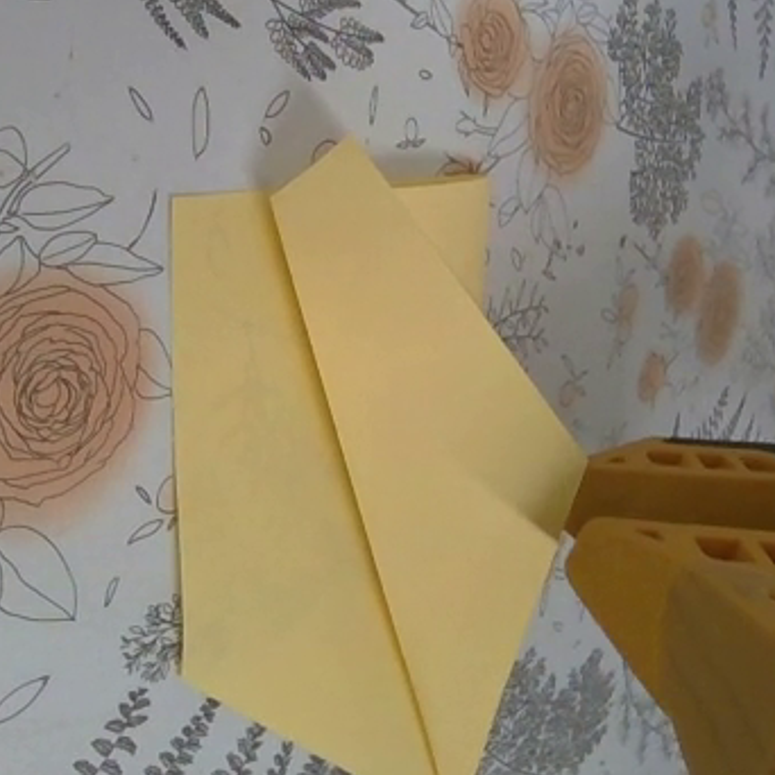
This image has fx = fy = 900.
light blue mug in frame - N
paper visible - Y
